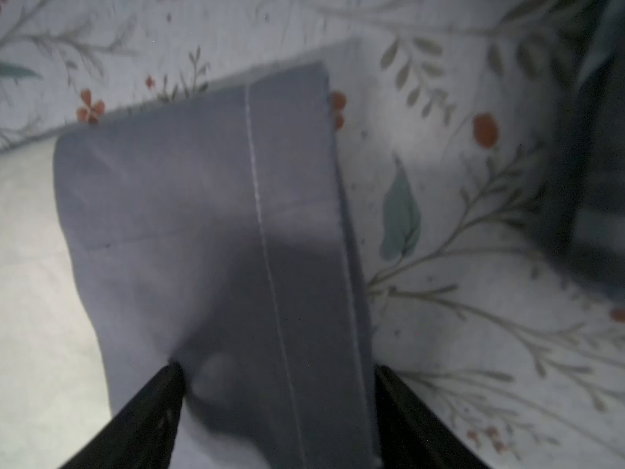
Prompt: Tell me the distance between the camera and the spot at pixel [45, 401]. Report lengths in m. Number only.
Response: 0.091

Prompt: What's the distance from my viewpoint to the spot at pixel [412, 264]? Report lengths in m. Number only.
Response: 0.093

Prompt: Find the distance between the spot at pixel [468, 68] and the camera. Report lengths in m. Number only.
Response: 0.082

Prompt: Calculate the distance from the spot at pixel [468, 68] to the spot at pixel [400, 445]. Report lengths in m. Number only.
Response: 0.103

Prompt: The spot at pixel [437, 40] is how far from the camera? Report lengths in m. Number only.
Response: 0.081

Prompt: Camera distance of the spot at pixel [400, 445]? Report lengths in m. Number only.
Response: 0.080

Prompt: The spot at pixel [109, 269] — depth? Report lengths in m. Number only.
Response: 0.082

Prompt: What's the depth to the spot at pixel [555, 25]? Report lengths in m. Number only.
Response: 0.078

